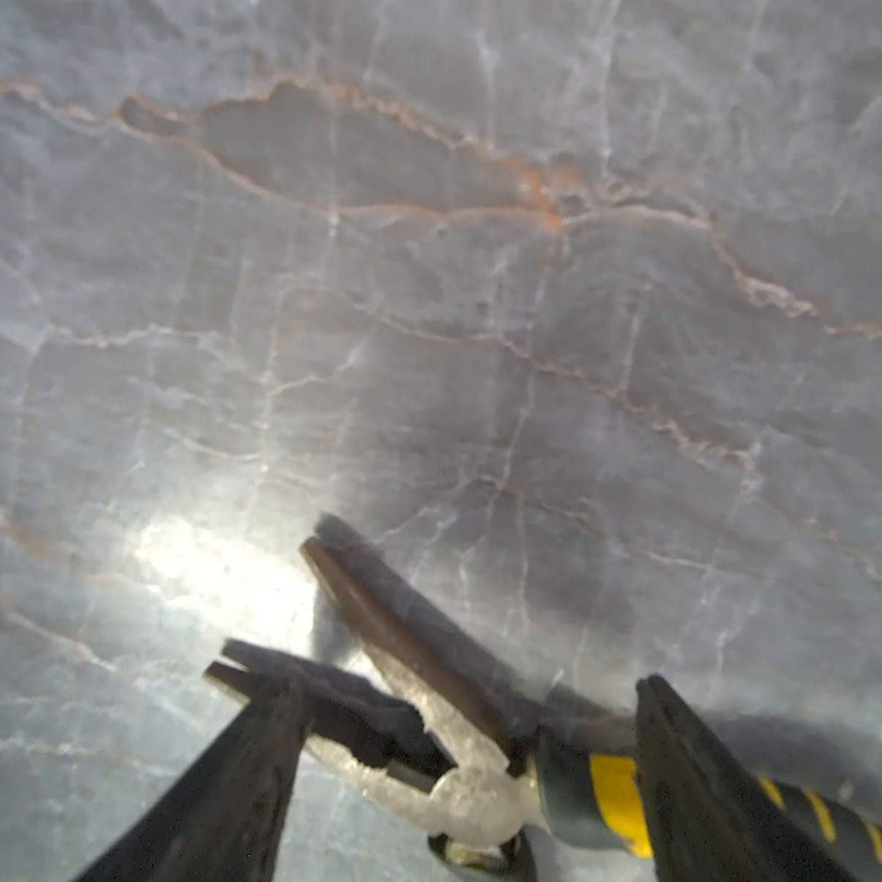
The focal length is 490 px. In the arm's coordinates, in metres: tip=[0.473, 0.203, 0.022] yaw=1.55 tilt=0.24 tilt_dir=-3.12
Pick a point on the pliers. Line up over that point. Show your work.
Pliers: at (420, 745)
Where the gripper would land: (464, 683)
Gap right in the image ≈ -0.009 m
Gap up in the image ≈ -0.017 m
Image right, in the arm's axes = (cos(yaw), sin(yaw)) = (cos(1.55), sin(1.55)) = (0.021, 1.000)
Image up, in the arm's axes = (-sin(yaw), cos(yaw)) = (-1.000, 0.021)
Move = gap right · image right + gap up · image up = -0.009 · (0.021, 1.000) + (-0.017) · (-1.000, 0.021) = (0.017, -0.009) m
Goal = tip + move = (0.473, 0.203) + (0.017, -0.009) = (0.490, 0.194) m
Distance to move = √(0.017² + (-0.009)²) = 0.019 m
Lined up to begin with (within 0.02 m)? 0.019 < 0.02, so yes
